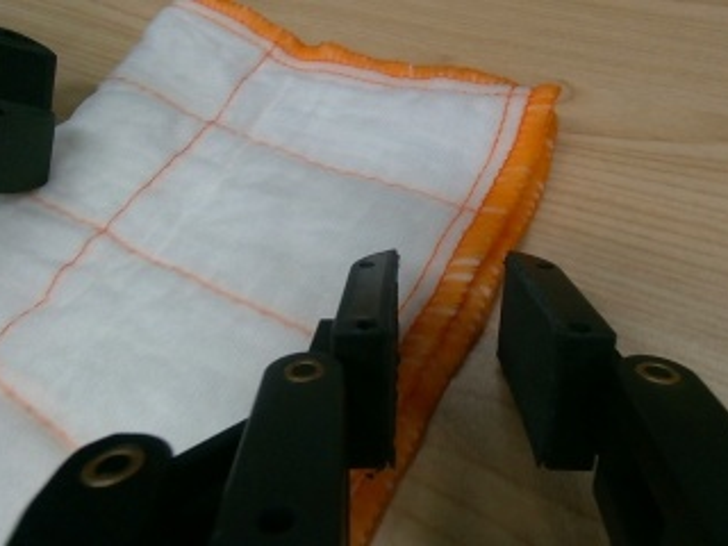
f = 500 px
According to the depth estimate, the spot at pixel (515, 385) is ninety-nine millimetres from the camera.
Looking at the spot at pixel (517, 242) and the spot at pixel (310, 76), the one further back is the spot at pixel (310, 76).
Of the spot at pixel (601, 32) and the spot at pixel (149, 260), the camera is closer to the spot at pixel (149, 260).
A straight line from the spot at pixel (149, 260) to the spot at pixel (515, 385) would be ninety-four millimetres long.
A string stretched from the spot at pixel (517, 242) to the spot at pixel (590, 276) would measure nineteen millimetres.
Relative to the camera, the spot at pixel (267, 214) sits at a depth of one hundred thirty millimetres.
